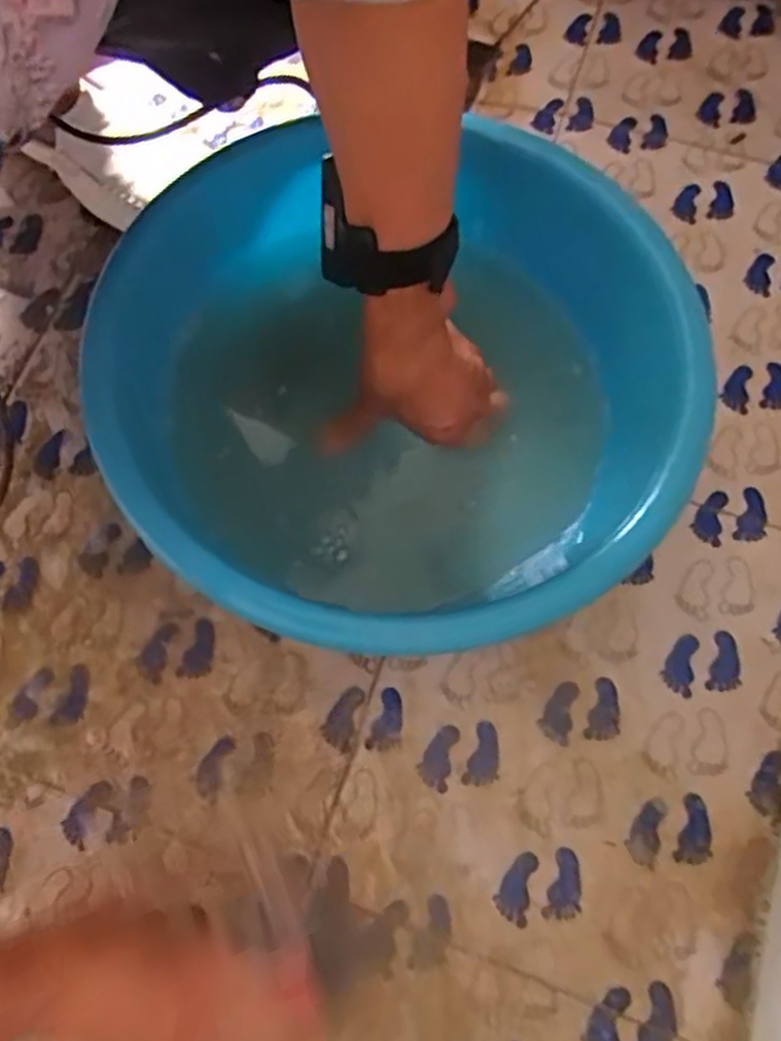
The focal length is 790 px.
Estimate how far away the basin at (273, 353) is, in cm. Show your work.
Edge pixels: (80, 386), (714, 386)
Actual span ≈ 38.0 cm
Span in the image = 714 − 80 = 634 px
Distance from the camera = focal length × actual span / span in the image = 790 × 38.0 / 634 = 47.4 cm
